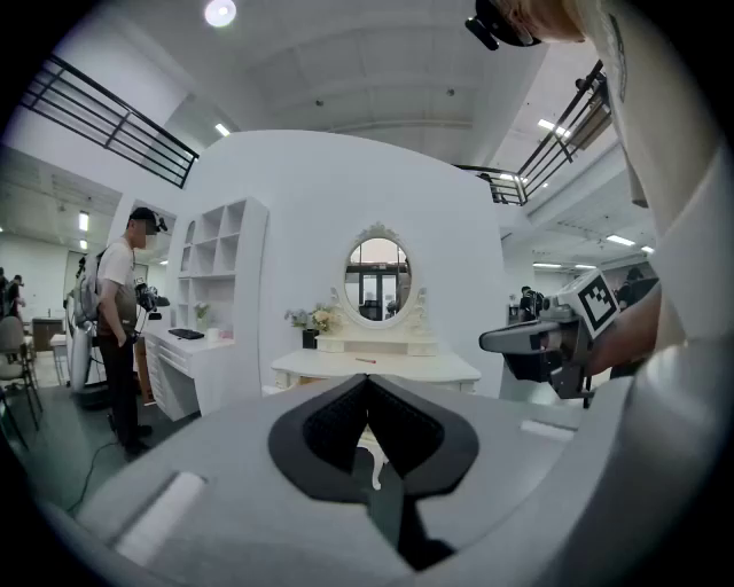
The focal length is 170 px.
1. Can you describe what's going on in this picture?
A fisheye view shows a bright indoor space with a high ceiling, a white partition wall and black railings on an upper level. White furniture, including a dressing table and a desk with shelves, stands along the wall. A person in a cap and backpack stands on the left, and part of another person is close to the camera on the right.
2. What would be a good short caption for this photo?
Gripper facing a white vanity table
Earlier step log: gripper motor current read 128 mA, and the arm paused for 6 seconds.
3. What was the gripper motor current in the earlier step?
The gripper motor current was 128 mA.
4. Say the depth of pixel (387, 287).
Around 121.7 cm
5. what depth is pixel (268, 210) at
Around 142.9 cm
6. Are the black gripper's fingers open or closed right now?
Closed, with the tips together
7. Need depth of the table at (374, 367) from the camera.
Around 81.9 cm
